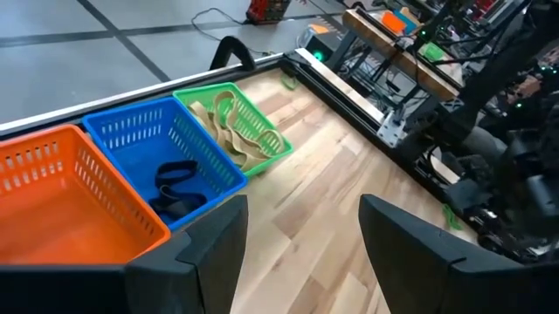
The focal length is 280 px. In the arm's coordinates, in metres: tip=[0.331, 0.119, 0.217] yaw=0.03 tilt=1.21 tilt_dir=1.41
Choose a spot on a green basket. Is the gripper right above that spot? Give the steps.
Green basket: at (251, 123)
Where the gripper would land: below the image
Gap right in the image ≈ 0.026 m
Gap up in the image ≈ 0.297 m
Image right, in the arm's axes = (cos(yaw), sin(yaw)) = (cos(0.03), sin(0.03)) = (1.000, 0.030)
Image up, in the arm's axes = (-sin(yaw), cos(yaw)) = (-0.030, 1.000)
Move = gap right × image right + gap up × image up = 0.026 × (1.000, 0.030) + 0.297 × (-0.030, 1.000) = (0.017, 0.298) m
Target = tip + move = (0.331, 0.119) + (0.017, 0.298) = (0.348, 0.417) m
Distance to move = √(0.017² + 0.298²) = 0.298 m
Lined up (within 0.02 m)? 0.298 ≥ 0.02, so no
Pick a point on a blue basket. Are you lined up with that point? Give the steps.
Blue basket: at (148, 134)
Where the gripper would land: below the image
Gap right in the image ≈ -0.102 m
Gap up in the image ≈ 0.222 m
Image right, in the arm's axes = (cos(yaw), sin(yaw)) = (cos(0.03), sin(0.03)) = (1.000, 0.030)
Image up, in the arm's axes = (-sin(yaw), cos(yaw)) = (-0.030, 1.000)
Move = gap right × image right + gap up × image up = -0.102 × (1.000, 0.030) + 0.222 × (-0.030, 1.000) = (-0.109, 0.219) m
Target = tip + move = (0.331, 0.119) + (-0.109, 0.219) = (0.222, 0.338) m
Distance to move = √((-0.109)² + 0.219²) = 0.245 m
Lined up (within 0.02 m)? 0.245 ≥ 0.02, so no
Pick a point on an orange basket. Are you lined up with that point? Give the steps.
Orange basket: at (79, 221)
Where the gripper would land: below the image
Gap right in the image ≈ -0.125 m
Gap up in the image ≈ 0.092 m
Image right, in the arm's axes = (cos(yaw), sin(yaw)) = (cos(0.03), sin(0.03)) = (1.000, 0.030)
Image up, in the arm's axes = (-sin(yaw), cos(yaw)) = (-0.030, 1.000)
Move = gap right × image right + gap up × image up = -0.125 × (1.000, 0.030) + 0.092 × (-0.030, 1.000) = (-0.128, 0.088) m
Target = tip + move = (0.331, 0.119) + (-0.128, 0.088) = (0.203, 0.207) m
Distance to move = √((-0.128)² + 0.088²) = 0.155 m
Lined up (within 0.02 m)? 0.155 ≥ 0.02, so no
